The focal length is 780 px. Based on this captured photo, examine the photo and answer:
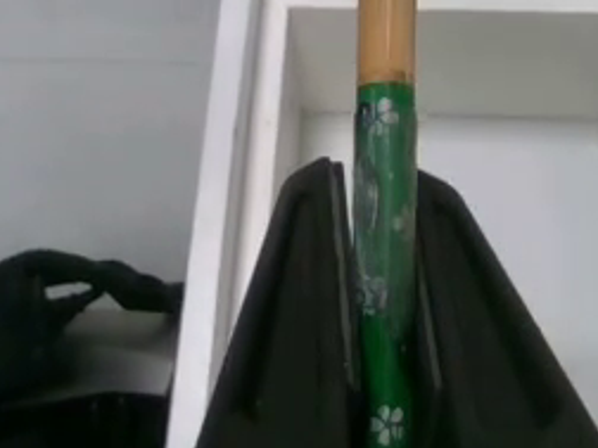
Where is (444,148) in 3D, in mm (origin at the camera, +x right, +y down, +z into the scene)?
(111, -59, 592)

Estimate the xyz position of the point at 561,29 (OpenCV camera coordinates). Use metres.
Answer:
(0.165, -0.123, 0.486)

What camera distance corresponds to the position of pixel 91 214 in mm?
1042

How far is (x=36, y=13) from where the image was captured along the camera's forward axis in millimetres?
1183

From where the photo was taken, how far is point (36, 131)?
1104mm

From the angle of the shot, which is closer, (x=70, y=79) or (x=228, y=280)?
(x=228, y=280)

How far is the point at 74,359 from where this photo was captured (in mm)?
748

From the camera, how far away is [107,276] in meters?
0.75

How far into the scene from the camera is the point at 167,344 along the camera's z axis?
0.75 meters

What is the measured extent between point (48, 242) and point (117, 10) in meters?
0.37

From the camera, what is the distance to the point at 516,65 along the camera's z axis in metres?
0.52

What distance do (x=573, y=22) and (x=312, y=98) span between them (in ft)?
0.62

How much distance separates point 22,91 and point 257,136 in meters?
0.78

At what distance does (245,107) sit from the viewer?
45.1 cm

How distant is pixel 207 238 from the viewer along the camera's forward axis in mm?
399

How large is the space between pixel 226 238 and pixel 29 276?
0.38m

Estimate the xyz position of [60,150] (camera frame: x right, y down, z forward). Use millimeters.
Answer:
(-330, -104, 1085)

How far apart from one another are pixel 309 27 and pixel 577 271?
0.25 metres

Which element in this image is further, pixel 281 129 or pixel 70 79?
pixel 70 79

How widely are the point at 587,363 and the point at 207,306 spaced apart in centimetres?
28.1
